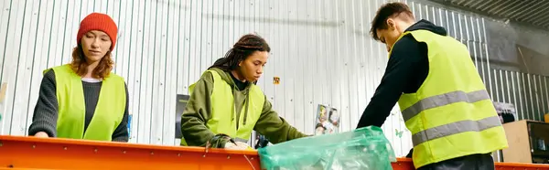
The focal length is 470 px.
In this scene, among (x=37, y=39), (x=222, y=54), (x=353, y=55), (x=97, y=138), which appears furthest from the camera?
(x=353, y=55)

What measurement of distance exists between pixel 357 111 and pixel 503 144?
2.67m

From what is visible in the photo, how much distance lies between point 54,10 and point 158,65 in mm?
806

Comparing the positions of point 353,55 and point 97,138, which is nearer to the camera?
point 97,138

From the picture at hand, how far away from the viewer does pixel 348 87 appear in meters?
4.30

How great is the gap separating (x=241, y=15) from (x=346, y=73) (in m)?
1.14

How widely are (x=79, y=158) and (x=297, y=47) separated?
3009 mm

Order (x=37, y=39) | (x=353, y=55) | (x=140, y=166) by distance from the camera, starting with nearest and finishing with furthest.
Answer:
(x=140, y=166) < (x=37, y=39) < (x=353, y=55)

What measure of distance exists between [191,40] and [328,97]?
1303 millimetres

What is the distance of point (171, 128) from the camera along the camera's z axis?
3.43 metres

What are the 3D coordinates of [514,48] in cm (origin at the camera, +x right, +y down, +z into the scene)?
(293, -44, 570)

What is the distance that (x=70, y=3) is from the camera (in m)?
3.35

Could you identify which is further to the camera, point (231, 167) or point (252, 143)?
point (252, 143)

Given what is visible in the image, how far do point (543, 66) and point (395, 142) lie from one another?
290 centimetres

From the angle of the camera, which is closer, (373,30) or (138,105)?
(373,30)

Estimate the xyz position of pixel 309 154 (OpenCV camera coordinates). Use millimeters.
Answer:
(109, 213, 1438)

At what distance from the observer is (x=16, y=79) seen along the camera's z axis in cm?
306

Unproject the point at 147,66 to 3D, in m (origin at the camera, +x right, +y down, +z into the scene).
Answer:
(-0.94, -0.14, 3.46)

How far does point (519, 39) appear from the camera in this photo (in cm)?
585

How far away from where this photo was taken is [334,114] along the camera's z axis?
13.5ft

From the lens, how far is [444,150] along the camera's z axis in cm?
154

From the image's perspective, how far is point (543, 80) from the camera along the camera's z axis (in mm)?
5773

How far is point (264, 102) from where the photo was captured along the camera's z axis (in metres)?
2.39
